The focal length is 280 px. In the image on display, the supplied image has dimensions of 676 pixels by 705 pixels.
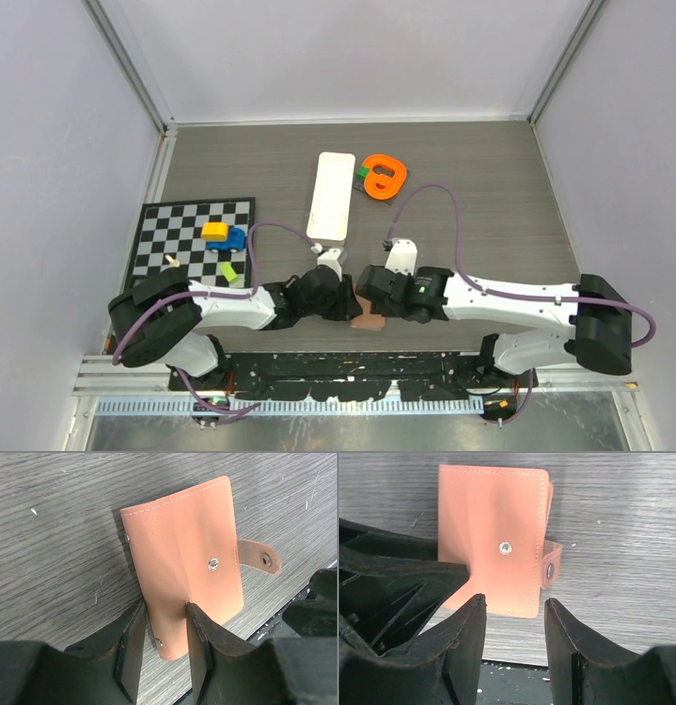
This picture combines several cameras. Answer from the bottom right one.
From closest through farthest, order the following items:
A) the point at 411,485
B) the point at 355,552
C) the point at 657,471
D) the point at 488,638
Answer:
the point at 355,552, the point at 657,471, the point at 411,485, the point at 488,638

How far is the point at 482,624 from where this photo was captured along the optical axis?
13.9cm

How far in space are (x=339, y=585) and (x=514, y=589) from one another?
0.108 meters

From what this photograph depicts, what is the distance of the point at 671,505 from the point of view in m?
0.181

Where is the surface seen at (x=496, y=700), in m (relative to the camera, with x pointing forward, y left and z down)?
(0.264, 0.010, 0.113)

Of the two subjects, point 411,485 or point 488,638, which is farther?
point 488,638

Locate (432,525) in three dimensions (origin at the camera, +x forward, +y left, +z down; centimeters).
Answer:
(21.8, 5.7, -4.1)

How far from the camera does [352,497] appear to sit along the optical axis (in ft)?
0.732

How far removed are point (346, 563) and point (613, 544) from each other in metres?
0.163

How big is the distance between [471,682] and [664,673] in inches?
3.34

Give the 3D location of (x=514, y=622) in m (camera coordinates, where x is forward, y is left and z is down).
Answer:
(0.233, -0.006, 0.036)

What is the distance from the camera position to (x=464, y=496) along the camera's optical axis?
0.610ft

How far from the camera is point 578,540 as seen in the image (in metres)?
0.201

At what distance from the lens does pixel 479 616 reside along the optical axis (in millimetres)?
127

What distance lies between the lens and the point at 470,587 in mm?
210

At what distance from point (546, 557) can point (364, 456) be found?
0.155 metres

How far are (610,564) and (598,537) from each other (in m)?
0.022

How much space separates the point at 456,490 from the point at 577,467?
0.082 m

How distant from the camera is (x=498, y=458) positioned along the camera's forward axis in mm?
192

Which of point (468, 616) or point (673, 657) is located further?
point (468, 616)

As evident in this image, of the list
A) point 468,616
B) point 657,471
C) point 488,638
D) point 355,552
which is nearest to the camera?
point 468,616

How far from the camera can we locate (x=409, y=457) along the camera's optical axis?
20.4 centimetres

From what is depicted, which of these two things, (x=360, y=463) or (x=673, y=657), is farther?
(x=360, y=463)
